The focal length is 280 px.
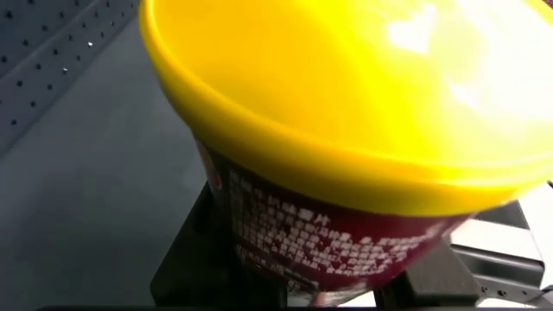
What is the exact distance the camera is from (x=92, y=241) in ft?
0.729

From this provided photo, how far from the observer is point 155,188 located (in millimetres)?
256

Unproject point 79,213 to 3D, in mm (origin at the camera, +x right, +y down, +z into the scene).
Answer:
(-162, 43, 233)

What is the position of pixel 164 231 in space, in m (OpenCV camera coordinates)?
(-0.092, 0.057, 0.235)

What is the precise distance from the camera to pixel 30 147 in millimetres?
263

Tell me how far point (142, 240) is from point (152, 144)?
3.90 inches

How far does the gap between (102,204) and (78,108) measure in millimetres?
124

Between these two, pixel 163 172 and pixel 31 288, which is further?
pixel 163 172

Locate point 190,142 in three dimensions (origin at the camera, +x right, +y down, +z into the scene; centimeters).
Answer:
(-8.7, -1.9, 29.1)

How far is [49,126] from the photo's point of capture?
0.914 ft

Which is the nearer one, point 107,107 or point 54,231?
point 54,231

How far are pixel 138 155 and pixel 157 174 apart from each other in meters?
0.031

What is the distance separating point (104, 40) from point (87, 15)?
3.8 cm

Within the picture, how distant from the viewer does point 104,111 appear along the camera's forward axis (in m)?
0.300

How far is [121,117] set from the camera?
0.298 m

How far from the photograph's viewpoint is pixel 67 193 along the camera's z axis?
0.793 feet

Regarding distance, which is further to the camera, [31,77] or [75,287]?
[31,77]

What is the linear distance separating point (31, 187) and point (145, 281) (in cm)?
13.2

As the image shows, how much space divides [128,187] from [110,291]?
0.086 m

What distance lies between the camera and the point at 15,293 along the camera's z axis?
0.197 meters

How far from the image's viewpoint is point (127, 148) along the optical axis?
277 millimetres
